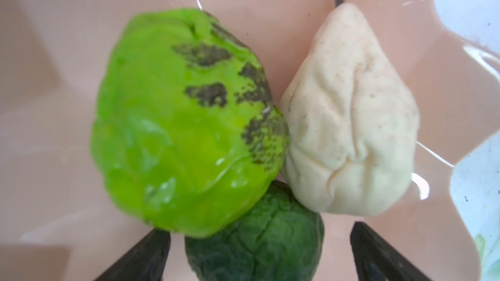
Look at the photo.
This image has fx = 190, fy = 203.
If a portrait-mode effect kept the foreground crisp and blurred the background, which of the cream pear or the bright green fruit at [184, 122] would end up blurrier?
The cream pear.
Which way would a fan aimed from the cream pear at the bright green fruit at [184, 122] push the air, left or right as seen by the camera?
Left.
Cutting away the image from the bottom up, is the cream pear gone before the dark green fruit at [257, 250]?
No.
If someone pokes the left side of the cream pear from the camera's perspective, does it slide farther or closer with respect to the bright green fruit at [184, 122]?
Farther.
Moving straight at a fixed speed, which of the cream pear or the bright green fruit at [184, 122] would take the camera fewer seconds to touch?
The bright green fruit.
